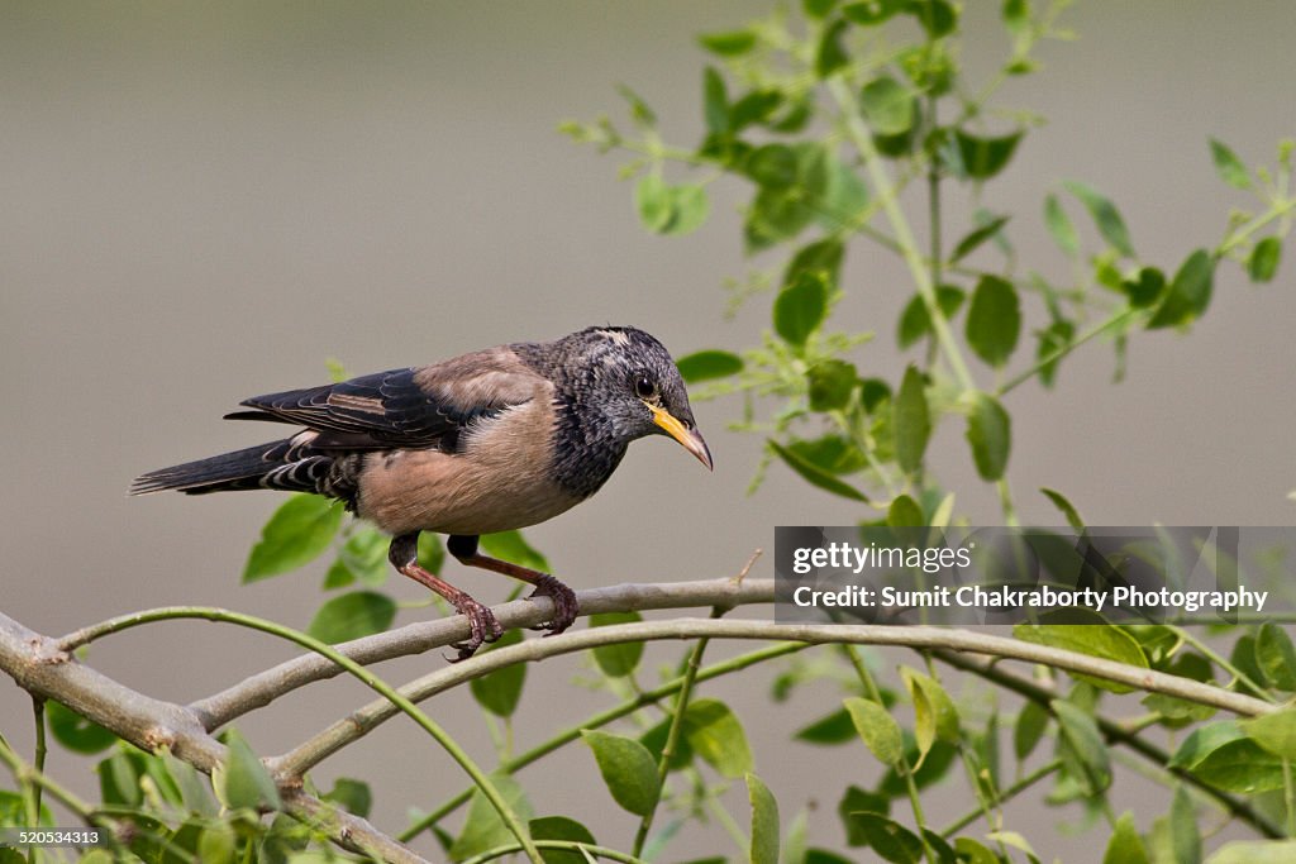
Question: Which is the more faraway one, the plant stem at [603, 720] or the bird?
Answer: The bird.

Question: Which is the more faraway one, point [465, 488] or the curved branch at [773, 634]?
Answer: Point [465, 488].

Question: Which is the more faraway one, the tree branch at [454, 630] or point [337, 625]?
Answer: Point [337, 625].

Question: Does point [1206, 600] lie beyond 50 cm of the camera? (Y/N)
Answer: Y.

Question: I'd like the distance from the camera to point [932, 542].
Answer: 80.0 cm.

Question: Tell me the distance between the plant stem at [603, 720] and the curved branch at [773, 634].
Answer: 11.8 cm.

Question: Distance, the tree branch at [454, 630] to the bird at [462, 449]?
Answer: 20.3 cm.

